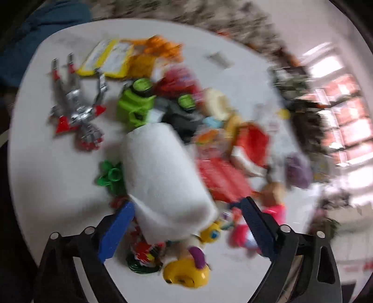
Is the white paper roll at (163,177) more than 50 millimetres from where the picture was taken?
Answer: yes
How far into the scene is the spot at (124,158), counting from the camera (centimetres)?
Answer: 12.2 centimetres
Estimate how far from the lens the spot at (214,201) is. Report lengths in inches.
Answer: 7.1 inches
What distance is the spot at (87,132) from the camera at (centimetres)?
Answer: 12.5 centimetres
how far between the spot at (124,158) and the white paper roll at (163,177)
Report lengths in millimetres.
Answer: 41 millimetres
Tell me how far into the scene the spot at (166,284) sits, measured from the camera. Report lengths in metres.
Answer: 0.130 metres
